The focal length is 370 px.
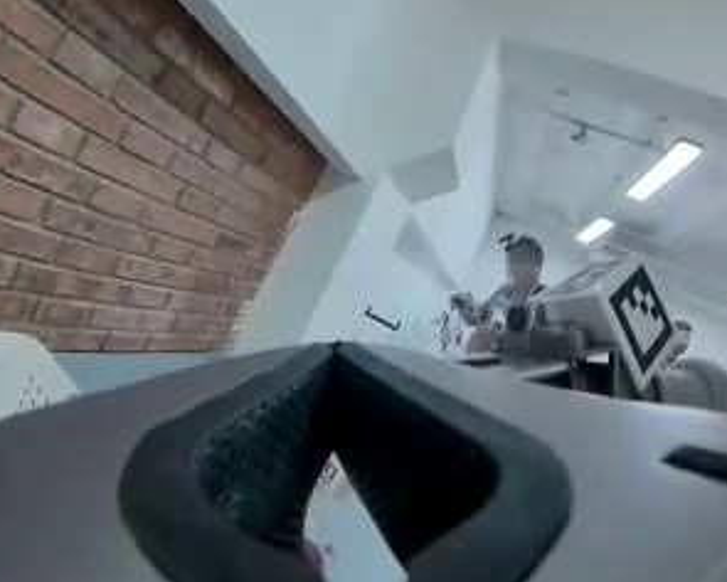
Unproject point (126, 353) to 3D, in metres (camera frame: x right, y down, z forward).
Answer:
(-0.523, 0.169, 0.778)

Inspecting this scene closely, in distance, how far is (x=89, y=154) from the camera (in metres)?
0.47

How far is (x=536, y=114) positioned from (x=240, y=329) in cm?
320.1

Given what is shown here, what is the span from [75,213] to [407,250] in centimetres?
204.9

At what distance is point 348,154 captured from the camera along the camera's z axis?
0.92 m

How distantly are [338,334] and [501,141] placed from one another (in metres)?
3.37

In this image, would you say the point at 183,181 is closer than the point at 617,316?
No

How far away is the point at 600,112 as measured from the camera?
2615mm

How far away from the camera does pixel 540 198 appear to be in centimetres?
499.0

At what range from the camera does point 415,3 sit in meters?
0.83

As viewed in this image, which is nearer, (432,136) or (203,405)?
(203,405)

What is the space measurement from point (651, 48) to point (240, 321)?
1.64 m

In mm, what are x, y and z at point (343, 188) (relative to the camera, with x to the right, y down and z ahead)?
(-59, -308, 1101)

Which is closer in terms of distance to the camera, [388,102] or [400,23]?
[400,23]

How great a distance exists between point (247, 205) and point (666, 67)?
140.7 centimetres

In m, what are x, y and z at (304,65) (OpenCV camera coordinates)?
(-0.110, -0.420, 0.602)

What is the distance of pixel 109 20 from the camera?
368 millimetres

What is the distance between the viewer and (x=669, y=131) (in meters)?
2.47

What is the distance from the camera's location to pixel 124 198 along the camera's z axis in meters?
0.57

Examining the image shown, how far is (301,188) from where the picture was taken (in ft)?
3.50

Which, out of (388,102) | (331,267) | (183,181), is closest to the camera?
(183,181)

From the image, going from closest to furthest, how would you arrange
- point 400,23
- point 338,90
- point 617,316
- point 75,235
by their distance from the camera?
1. point 617,316
2. point 75,235
3. point 338,90
4. point 400,23

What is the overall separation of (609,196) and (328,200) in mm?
4304
